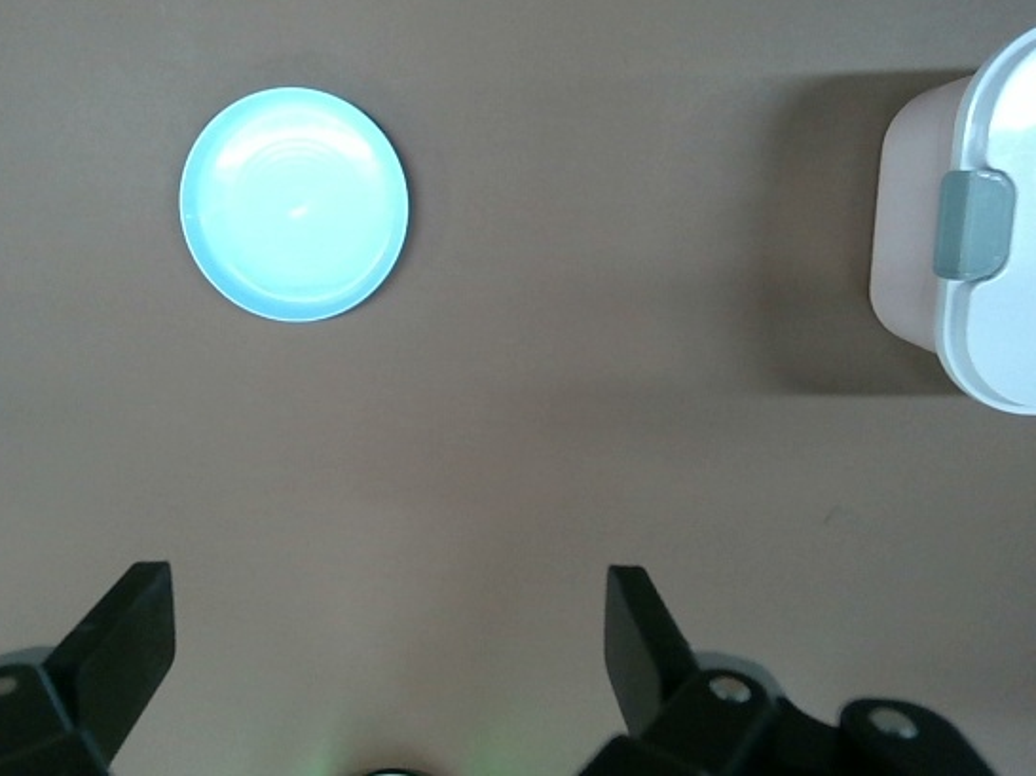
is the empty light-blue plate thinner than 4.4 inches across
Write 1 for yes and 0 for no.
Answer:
0
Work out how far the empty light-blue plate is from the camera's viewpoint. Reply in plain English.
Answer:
The depth of the empty light-blue plate is 23.7 inches.
